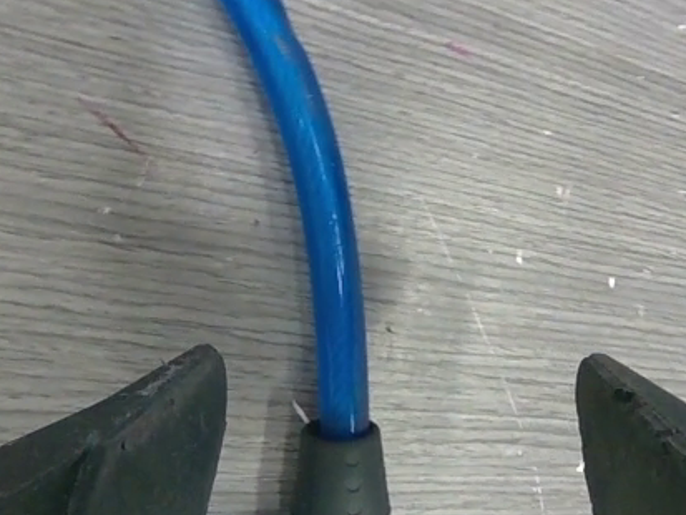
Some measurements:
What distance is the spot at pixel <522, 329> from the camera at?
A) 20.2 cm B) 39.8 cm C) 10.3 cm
A) 20.2 cm

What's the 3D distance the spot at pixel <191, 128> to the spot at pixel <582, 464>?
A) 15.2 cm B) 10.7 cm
A) 15.2 cm

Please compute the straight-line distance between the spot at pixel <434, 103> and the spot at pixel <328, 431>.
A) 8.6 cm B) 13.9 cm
A) 8.6 cm

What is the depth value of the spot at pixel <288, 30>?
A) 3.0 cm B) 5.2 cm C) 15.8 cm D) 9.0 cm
C) 15.8 cm

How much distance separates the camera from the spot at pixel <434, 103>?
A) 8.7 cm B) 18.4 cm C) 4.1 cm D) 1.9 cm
B) 18.4 cm

